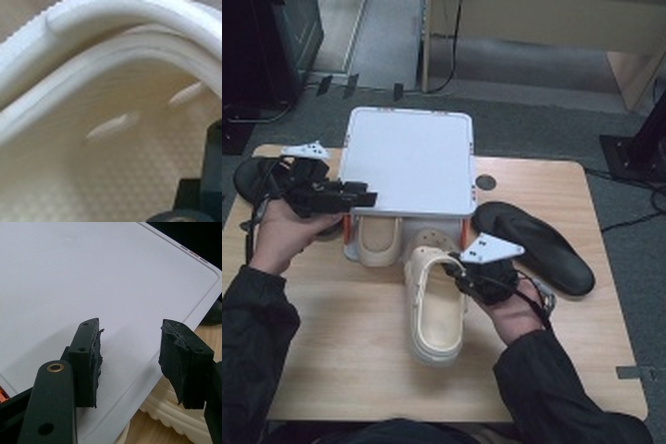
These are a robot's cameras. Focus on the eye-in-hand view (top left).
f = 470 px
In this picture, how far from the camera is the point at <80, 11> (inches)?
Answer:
4 in.
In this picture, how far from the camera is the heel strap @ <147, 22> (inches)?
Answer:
4 in.
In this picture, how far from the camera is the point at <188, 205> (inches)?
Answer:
3 in.
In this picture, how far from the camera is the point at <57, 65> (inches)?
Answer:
5 in.
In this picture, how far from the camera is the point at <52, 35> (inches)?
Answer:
5 in.
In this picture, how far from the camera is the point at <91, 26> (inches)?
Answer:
4 in.
